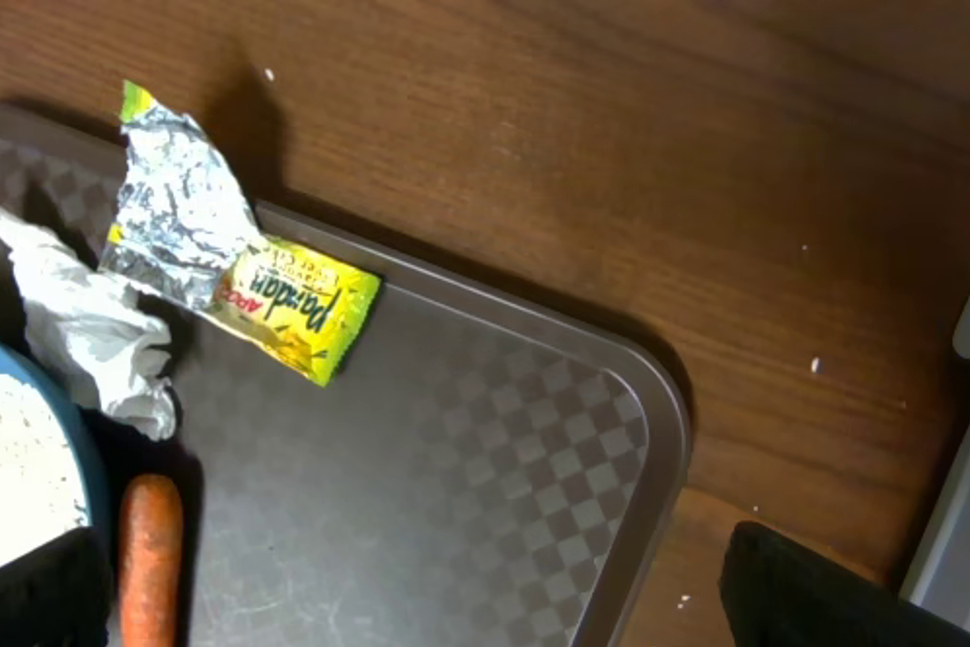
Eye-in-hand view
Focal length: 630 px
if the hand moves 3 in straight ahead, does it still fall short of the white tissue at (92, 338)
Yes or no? Yes
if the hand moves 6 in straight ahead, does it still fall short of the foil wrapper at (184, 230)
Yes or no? Yes
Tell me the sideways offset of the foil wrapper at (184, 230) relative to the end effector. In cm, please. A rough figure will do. Left: 10 cm
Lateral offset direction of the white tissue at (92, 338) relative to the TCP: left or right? Left
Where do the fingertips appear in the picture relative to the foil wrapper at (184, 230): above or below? Below
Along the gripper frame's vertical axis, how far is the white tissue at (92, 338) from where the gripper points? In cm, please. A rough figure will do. Down: 5 cm
